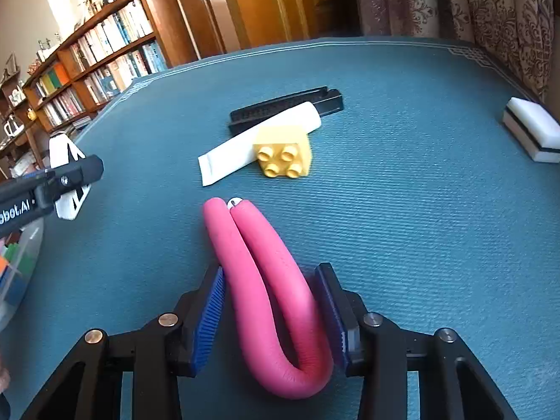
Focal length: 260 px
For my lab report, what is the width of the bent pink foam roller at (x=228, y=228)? About 3.3 cm.
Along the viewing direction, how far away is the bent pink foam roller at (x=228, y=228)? About 12.9 cm.
